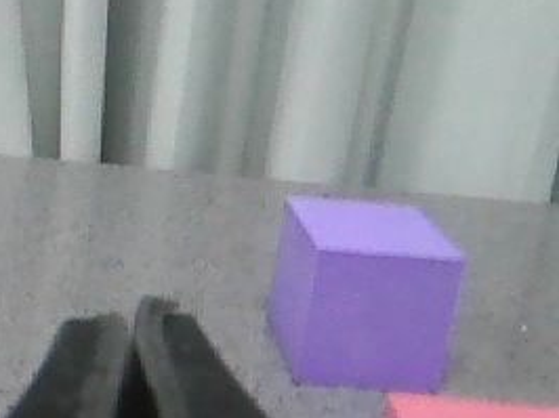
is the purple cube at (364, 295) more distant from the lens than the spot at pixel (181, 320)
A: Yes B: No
A
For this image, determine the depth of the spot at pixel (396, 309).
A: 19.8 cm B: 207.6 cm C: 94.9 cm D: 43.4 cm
D
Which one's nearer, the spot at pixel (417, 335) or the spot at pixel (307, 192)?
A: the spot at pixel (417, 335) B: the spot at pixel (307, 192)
A
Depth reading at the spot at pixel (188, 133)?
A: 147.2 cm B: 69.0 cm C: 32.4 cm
B
